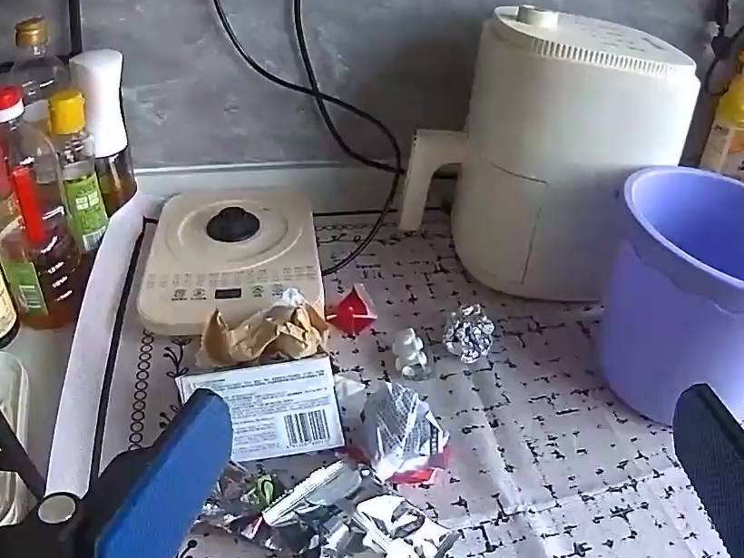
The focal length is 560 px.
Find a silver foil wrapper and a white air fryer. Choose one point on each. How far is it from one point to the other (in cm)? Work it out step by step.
Silver foil wrapper: at (467, 337), depth ≈ 45.6 cm
White air fryer: at (578, 103), depth ≈ 43.7 cm
Difference in the image plane ≈ 21.1 cm
Depth difference = 45.6 - 43.7 = 1.9 cm
Straight-line distance = √(difference in the image plane² + depth difference²) = √(21.1² + 1.9²) = 21.2 cm
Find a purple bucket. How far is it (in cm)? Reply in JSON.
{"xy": [724, 316], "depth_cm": 33.7}
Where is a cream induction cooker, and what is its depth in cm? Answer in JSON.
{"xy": [225, 250], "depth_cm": 51.1}
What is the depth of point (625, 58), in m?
0.42
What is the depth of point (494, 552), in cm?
32.2
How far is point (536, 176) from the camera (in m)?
0.47
